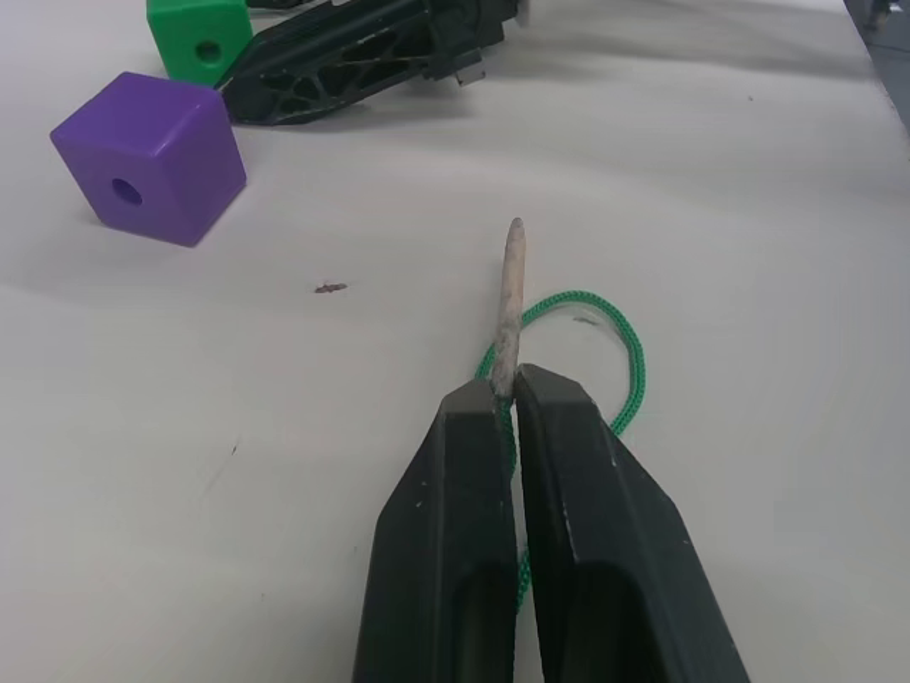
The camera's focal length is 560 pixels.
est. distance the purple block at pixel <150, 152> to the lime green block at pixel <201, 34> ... 6.7cm
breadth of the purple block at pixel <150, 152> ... 4.5cm
